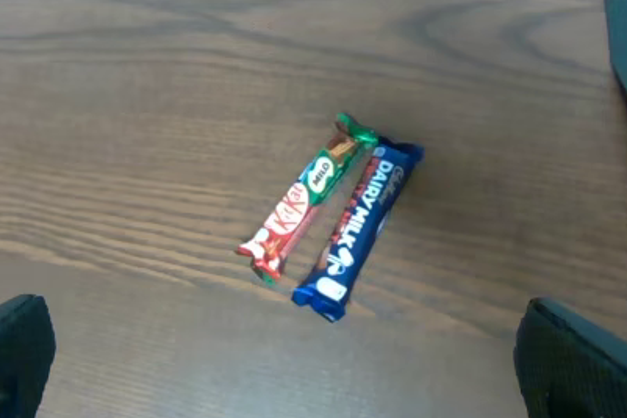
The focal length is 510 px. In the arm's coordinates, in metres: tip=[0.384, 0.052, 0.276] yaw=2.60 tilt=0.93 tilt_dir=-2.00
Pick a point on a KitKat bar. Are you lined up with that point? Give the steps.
KitKat bar: at (269, 246)
Spot straight below the gripper: (335, 376)
Offset right in the picture ≈ -0.045 m
Offset up in the picture ≈ 0.088 m
Picture right, in the arm's axes = (cos(yaw), sin(yaw)) = (cos(2.60), sin(2.60)) = (-0.857, 0.516)
Picture up, in the arm's axes = (-sin(yaw), cos(yaw)) = (-0.516, -0.857)
Move = offset right × picture right + offset up × picture up = -0.045 × (-0.857, 0.516) + 0.088 × (-0.516, -0.857) = (-0.007, -0.099) m
New position = tip + move = (0.384, 0.052) + (-0.007, -0.099) = (0.377, -0.047) m
Distance to move = √((-0.007)² + (-0.099)²) = 0.099 m
Lined up (within 0.02 m)? 0.099 ≥ 0.02, so no
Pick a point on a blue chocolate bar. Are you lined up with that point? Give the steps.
Blue chocolate bar: at (322, 291)
Spot straight below the gripper: (335, 376)
Offset right in the picture ≈ -0.006 m
Offset up in the picture ≈ 0.054 m
Picture right, in the arm's axes = (cos(yaw), sin(yaw)) = (cos(2.60), sin(2.60)) = (-0.857, 0.516)
Picture up, in the arm's axes = (-sin(yaw), cos(yaw)) = (-0.516, -0.857)
Move = offset right × picture right + offset up × picture up = -0.006 × (-0.857, 0.516) + 0.054 × (-0.516, -0.857) = (-0.023, -0.049) m
New position = tip + move = (0.384, 0.052) + (-0.023, -0.049) = (0.361, 0.003) m
Distance to move = √((-0.023)² + (-0.049)²) = 0.054 m
Lined up (within 0.02 m)? 0.054 ≥ 0.02, so no
